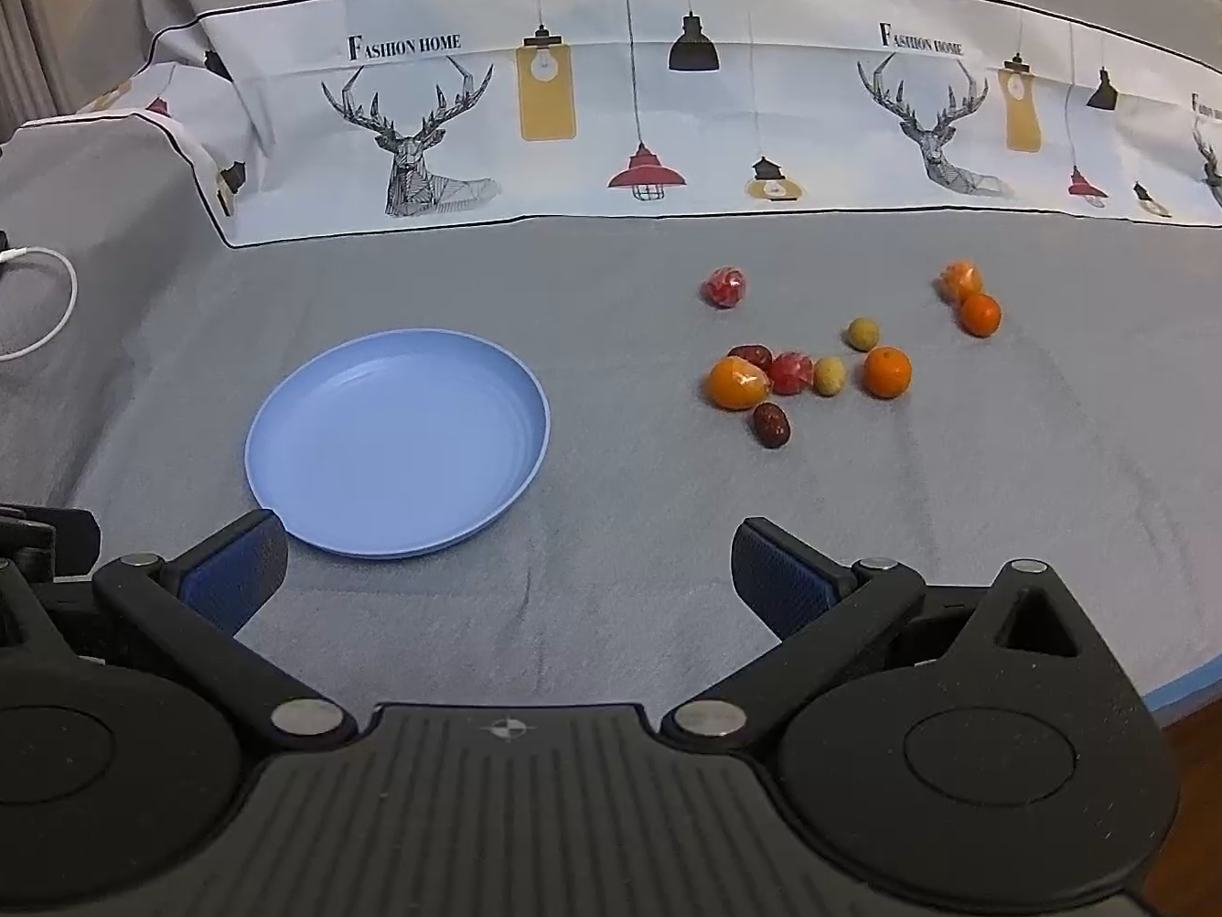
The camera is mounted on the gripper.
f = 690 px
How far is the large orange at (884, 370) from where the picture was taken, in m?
About 0.440 meters
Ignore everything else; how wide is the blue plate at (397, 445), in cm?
About 19.9 centimeters
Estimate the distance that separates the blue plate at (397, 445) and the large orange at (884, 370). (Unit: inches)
About 13.6 inches
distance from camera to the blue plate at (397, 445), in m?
About 0.446 meters
